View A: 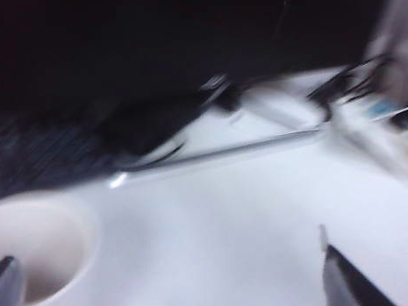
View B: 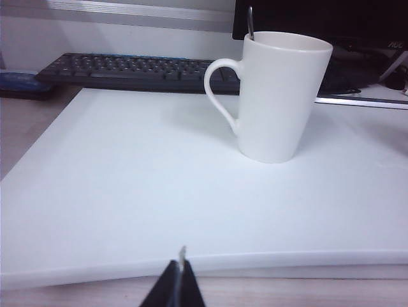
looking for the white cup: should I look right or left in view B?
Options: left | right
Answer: right
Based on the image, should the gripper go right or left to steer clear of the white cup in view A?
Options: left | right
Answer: right
